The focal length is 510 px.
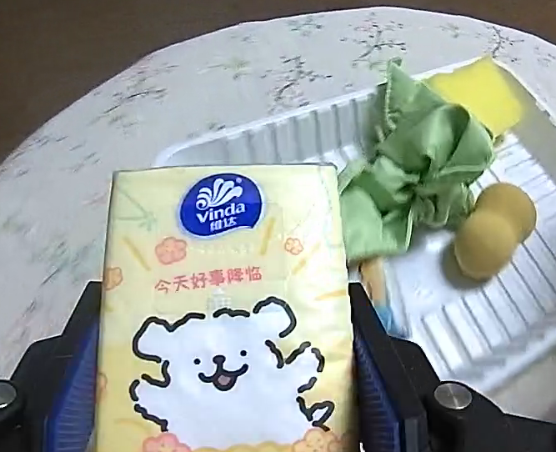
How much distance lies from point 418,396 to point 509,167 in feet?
0.953

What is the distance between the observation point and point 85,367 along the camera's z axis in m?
0.089

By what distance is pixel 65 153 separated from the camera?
1.041 feet

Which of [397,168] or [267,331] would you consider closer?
[267,331]

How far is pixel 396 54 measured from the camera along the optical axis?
0.387m

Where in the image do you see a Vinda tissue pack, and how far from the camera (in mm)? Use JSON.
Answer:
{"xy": [226, 342], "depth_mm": 98}

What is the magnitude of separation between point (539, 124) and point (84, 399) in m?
0.343

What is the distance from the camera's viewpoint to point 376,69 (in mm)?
376

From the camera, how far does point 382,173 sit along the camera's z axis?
23.8 cm

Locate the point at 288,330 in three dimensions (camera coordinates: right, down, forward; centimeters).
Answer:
(0.2, 2.0, 9.9)

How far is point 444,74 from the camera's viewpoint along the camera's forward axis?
1.035 ft

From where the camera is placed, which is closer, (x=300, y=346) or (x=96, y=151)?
(x=300, y=346)

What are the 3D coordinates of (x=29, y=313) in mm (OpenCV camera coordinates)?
(-135, 52, 257)

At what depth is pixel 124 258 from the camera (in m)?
0.103

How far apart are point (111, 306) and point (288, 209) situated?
0.042 metres

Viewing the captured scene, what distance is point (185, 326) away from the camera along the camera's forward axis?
0.098 meters

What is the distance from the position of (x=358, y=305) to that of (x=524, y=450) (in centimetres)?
4.7

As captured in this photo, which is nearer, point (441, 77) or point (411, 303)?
point (411, 303)
